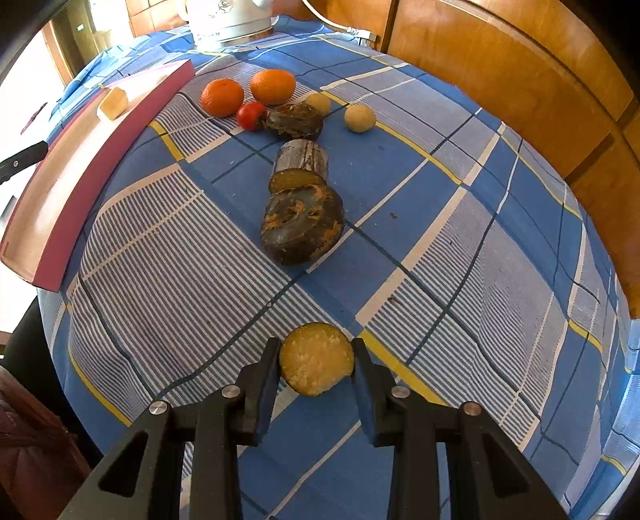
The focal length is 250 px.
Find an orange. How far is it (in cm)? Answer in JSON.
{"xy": [223, 96], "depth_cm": 15.5}
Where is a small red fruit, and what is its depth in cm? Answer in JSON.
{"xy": [252, 114], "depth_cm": 15.8}
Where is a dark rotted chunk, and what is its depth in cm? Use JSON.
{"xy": [303, 223], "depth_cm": 11.4}
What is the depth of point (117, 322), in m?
0.102
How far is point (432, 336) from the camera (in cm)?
13.2
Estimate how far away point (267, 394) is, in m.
0.082
